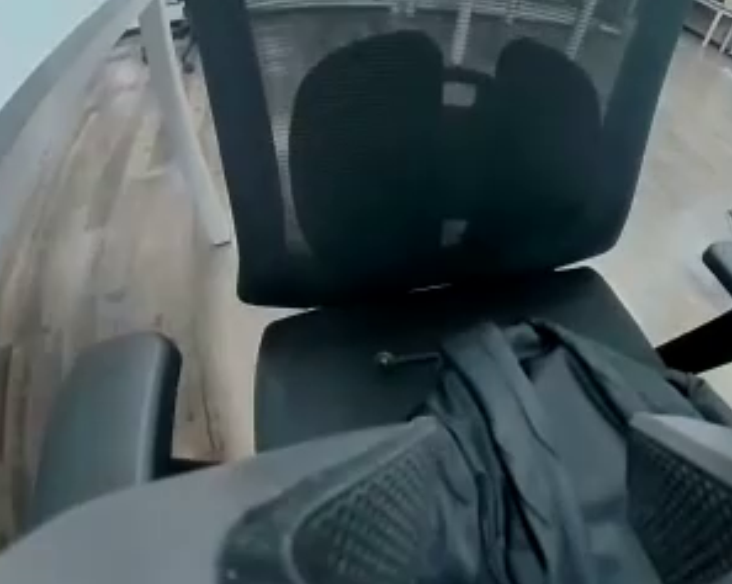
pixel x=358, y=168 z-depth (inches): 13.4
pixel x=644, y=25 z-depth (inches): 9.3
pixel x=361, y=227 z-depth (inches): 15.1
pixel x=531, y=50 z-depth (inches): 10.5
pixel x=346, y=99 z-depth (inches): 11.8
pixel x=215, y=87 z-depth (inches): 11.2
